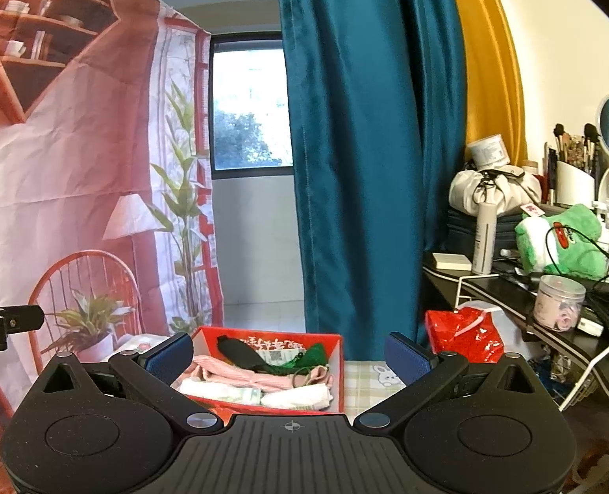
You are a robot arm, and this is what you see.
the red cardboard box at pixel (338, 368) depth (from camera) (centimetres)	46.9
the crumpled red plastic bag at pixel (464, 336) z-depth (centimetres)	43.2
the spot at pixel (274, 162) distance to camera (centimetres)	225.8
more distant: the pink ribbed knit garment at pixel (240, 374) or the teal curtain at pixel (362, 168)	teal curtain
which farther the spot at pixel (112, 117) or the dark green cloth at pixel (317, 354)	spot at pixel (112, 117)
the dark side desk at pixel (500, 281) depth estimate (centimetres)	50.6
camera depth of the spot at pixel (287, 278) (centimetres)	232.2
